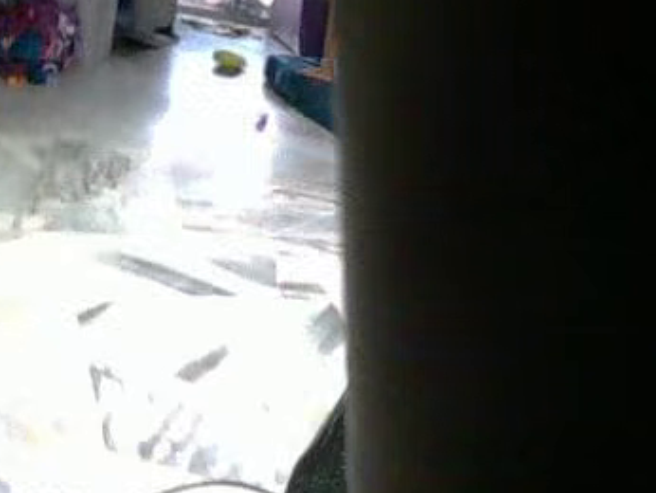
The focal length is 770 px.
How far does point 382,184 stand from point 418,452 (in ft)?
0.09

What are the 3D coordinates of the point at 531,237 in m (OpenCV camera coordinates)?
(0.017, -0.001, 0.064)

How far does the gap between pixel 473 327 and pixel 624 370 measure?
1.4 cm

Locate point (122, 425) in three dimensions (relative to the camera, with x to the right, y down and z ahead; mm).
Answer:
(-329, 291, 1299)

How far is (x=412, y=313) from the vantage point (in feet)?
0.23

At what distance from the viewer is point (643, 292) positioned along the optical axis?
6.3 cm

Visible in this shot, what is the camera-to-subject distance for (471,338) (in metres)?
0.07

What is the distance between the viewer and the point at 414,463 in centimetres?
7.5

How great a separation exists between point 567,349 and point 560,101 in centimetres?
2.1

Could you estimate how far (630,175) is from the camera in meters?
0.06

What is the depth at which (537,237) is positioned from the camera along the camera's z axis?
6.4cm

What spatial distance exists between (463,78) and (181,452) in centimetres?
127.3

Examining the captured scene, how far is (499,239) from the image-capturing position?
0.212 ft

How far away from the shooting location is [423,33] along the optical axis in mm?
63

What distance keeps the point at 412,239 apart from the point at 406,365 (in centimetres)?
1.3

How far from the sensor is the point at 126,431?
129.0 cm

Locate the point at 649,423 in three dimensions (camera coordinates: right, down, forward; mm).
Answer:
(28, 16, 65)

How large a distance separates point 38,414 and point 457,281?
133.8 centimetres
